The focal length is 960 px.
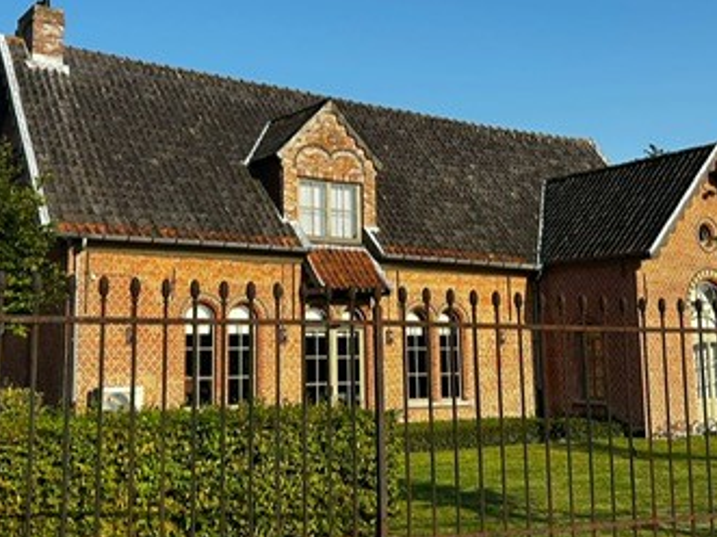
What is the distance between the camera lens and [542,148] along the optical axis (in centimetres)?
3013

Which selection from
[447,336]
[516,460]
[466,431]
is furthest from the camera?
[447,336]

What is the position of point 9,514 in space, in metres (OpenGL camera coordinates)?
(-3.16, -2.21, -8.81)

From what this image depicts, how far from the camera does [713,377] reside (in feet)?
75.5

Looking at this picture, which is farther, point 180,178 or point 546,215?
point 546,215

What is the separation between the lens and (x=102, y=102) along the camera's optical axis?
2131 cm

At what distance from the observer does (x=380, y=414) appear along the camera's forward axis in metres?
6.40

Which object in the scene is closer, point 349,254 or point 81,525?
point 81,525

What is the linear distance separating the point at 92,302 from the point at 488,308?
32.1 ft

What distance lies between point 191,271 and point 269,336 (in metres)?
2.25

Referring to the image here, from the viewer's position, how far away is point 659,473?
16.8 meters

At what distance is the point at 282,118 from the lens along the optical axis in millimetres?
23640

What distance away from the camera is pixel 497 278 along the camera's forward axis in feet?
82.3

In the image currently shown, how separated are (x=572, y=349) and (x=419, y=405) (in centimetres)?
447

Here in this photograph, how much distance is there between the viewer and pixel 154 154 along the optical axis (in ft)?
68.5

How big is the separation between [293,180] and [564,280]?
7.82 metres

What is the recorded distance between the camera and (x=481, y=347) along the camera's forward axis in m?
23.4

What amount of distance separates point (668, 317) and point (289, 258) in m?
8.61

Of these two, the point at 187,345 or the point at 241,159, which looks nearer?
the point at 187,345

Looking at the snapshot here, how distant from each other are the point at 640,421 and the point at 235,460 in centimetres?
1476

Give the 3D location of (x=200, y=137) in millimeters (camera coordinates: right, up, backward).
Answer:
(-3702, 3069, -22252)

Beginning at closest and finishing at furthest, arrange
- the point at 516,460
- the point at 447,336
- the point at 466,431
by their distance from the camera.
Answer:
the point at 516,460 → the point at 466,431 → the point at 447,336

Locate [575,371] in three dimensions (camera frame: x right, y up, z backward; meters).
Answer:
(5.46, -2.57, -24.88)
